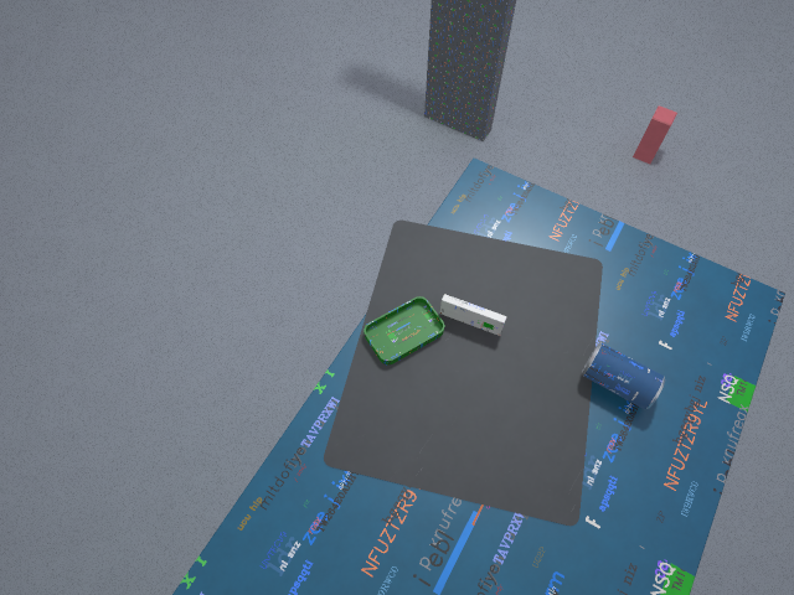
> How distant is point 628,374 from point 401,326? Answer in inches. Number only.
16
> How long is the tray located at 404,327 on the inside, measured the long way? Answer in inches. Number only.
5
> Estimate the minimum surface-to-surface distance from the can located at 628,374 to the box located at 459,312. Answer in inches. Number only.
6
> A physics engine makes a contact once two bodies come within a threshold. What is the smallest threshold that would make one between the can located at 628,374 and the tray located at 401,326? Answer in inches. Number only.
10
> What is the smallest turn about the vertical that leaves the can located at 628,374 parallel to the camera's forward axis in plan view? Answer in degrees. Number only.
58
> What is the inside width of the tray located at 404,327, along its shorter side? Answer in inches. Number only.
3
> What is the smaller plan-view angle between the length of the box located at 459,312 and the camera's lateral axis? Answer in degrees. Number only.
23
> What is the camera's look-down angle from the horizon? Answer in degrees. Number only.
61
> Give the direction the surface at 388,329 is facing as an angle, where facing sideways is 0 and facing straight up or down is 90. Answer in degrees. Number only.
90
